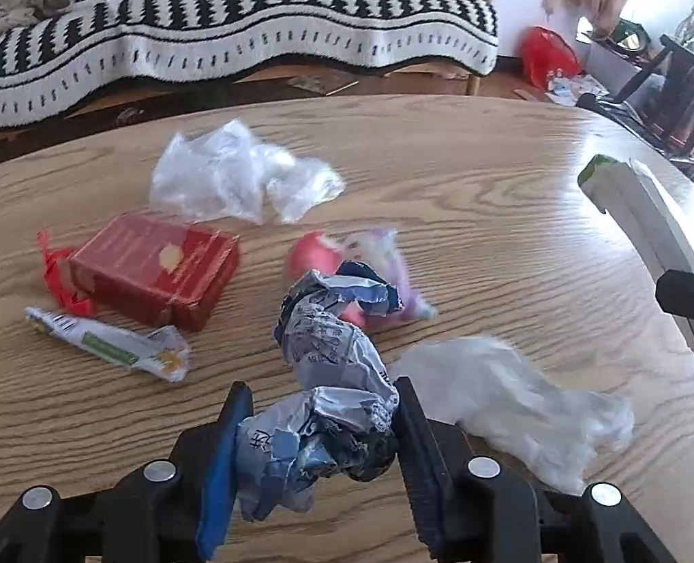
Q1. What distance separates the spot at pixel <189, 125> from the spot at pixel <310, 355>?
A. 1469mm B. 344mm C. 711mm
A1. B.

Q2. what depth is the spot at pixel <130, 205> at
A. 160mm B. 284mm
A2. B.

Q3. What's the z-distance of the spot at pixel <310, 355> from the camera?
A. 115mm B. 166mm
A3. A.

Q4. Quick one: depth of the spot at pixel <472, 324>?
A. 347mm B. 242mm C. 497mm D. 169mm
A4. B.

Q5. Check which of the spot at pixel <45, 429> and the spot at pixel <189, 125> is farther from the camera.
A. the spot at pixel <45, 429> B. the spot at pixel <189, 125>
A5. B.

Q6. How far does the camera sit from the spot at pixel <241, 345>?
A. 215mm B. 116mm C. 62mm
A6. A.

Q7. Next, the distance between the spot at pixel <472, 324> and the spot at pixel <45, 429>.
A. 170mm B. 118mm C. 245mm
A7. C.

